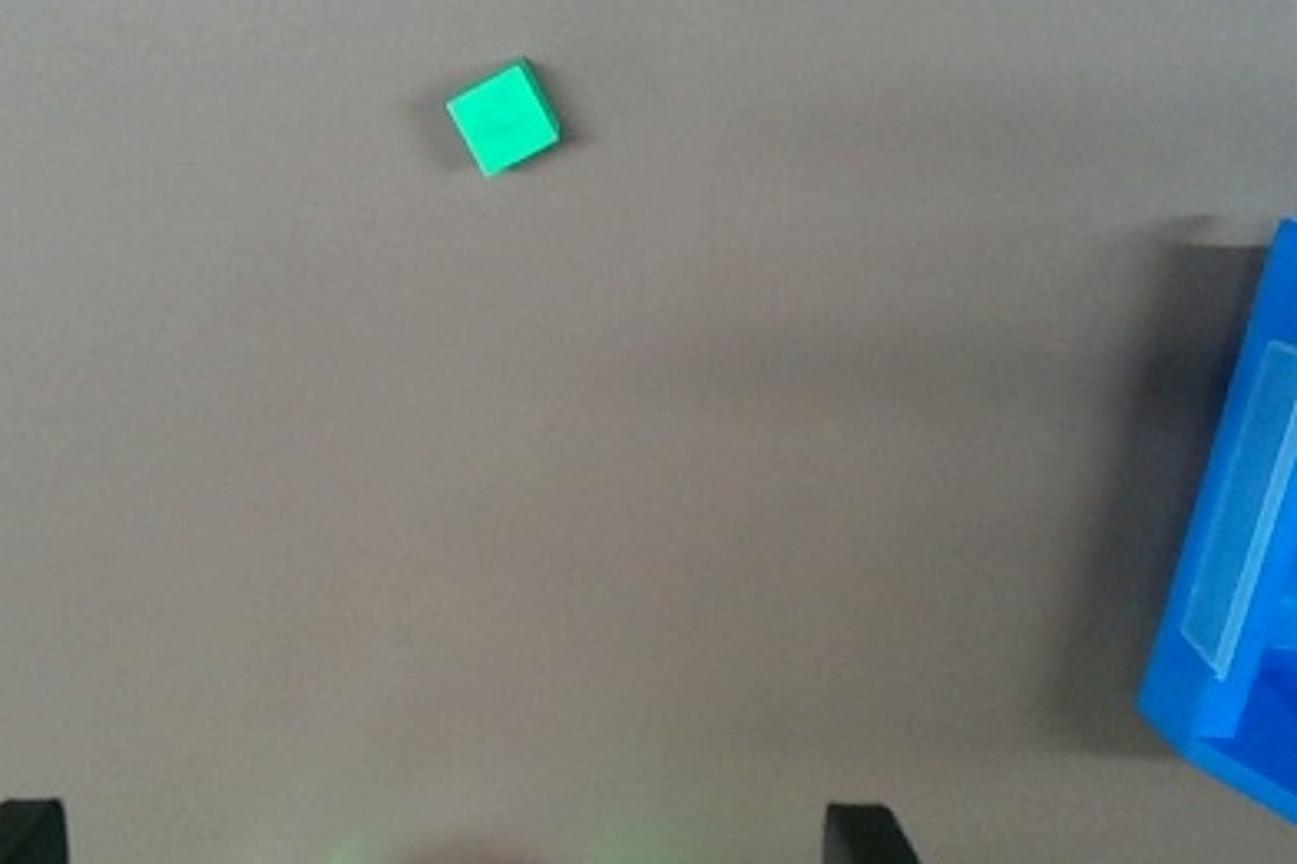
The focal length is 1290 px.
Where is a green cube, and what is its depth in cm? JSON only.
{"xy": [501, 117], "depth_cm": 53.2}
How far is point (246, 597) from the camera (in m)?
0.64
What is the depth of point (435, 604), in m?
0.63
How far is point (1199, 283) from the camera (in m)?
0.55
